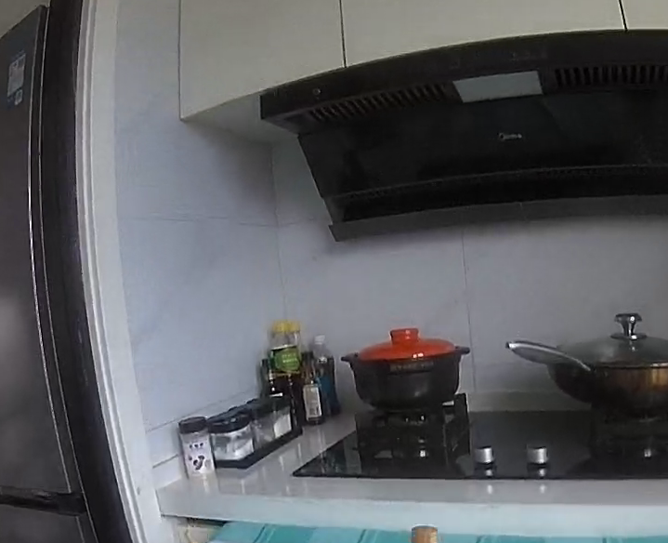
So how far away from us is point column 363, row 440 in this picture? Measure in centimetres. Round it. Maybe 104 cm.
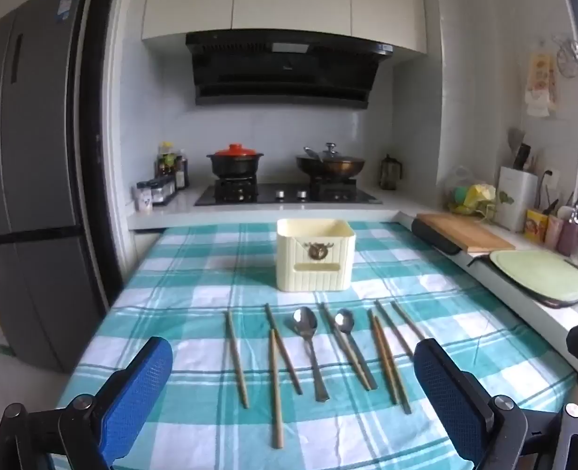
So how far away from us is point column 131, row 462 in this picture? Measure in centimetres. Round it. Maybe 22 cm.
